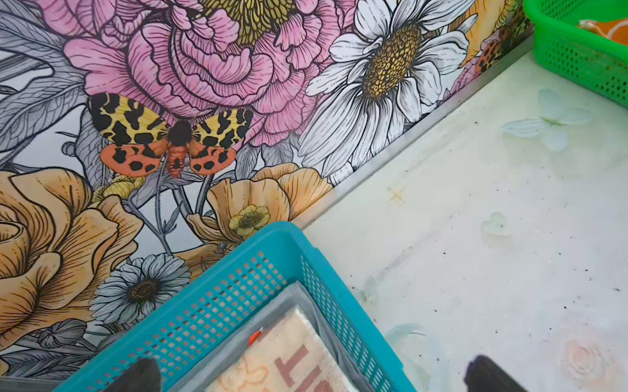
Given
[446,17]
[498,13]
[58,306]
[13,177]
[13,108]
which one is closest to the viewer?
[13,108]

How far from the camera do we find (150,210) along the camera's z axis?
36.8 centimetres

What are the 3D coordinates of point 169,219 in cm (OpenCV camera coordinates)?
(-17.7, 2.6, 39.0)

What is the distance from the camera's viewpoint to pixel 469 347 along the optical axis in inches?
14.25

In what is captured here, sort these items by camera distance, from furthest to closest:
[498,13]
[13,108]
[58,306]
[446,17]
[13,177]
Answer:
[498,13]
[446,17]
[58,306]
[13,177]
[13,108]

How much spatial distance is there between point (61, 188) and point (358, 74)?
1.135 ft

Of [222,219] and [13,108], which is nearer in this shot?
[13,108]

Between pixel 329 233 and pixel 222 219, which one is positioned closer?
pixel 222 219

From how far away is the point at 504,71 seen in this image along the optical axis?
1.770 feet

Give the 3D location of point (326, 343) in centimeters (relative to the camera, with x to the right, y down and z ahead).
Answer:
(1.4, 15.7, 36.6)

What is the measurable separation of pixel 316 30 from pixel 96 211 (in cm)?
29.3

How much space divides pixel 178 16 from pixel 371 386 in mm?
370

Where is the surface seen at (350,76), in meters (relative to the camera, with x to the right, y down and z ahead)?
(0.047, -0.144, 0.411)

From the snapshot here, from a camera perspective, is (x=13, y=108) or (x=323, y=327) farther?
(x=323, y=327)

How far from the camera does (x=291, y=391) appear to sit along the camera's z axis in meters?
0.349

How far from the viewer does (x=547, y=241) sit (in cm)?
39.5

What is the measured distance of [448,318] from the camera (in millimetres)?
382

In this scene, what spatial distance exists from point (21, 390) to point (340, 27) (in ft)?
1.869

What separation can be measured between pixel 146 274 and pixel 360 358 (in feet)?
0.959

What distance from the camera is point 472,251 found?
41.3cm

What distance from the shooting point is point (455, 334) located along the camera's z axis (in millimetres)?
371

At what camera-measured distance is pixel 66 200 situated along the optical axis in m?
0.308

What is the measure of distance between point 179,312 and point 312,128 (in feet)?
0.880
